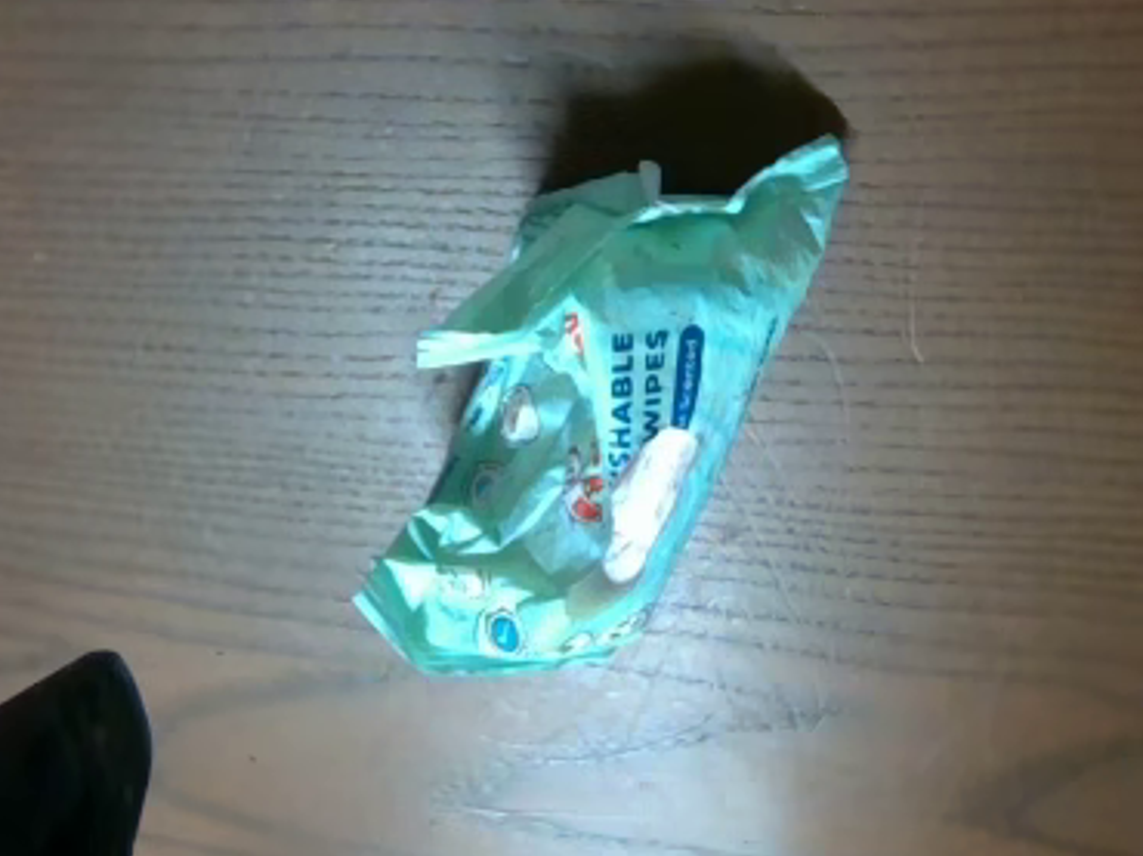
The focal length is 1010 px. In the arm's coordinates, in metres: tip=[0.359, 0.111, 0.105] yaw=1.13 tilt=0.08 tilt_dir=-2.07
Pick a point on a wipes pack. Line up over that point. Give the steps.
Wipes pack: pixel (613, 424)
Where the gripper would land: (655, 383)
Gap right in the picture ≈ -0.007 m
Gap up in the picture ≈ -0.007 m
Picture right, in the arm's axes = (cos(yaw), sin(yaw)) = (cos(1.13), sin(1.13)) = (0.427, 0.904)
Picture up, in the arm's axes = (-sin(yaw), cos(yaw)) = (-0.904, 0.427)
Move = gap right × picture right + gap up × picture up = -0.007 × (0.427, 0.904) + (-0.007) × (-0.904, 0.427) = (0.003, -0.009) m
Target = tip + move = (0.359, 0.111) + (0.003, -0.009) = (0.362, 0.102) m
Distance to move = √(0.003² + (-0.009)²) = 0.009 m
Lined up already (within 0.02 m)? 0.009 < 0.02, so yes
